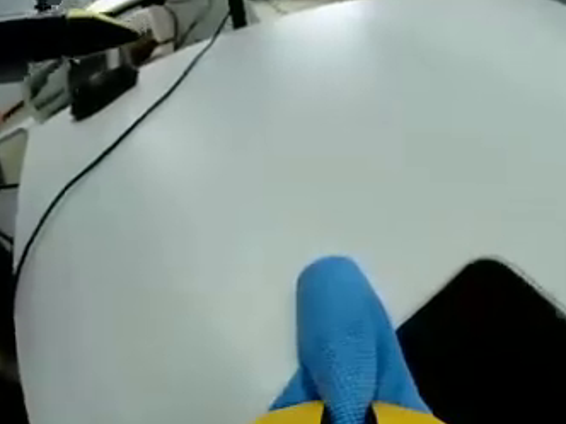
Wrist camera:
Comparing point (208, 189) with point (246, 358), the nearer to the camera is point (246, 358).
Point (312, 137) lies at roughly 10.2 inches from the camera.
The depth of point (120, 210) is 9.5 inches.
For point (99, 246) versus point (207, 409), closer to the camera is point (207, 409).
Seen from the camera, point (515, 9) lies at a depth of 21.0 inches.
